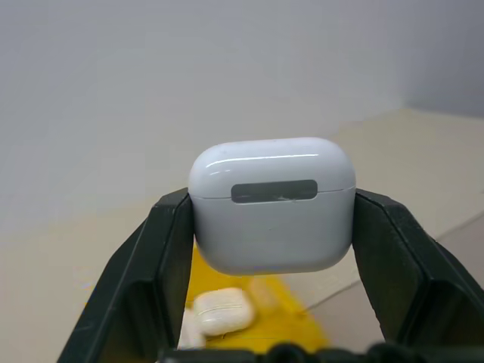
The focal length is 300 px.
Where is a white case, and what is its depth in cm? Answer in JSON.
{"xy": [273, 200], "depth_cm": 8.6}
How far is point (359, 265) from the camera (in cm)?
8.7
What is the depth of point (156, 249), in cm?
6.5
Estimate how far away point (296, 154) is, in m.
0.09
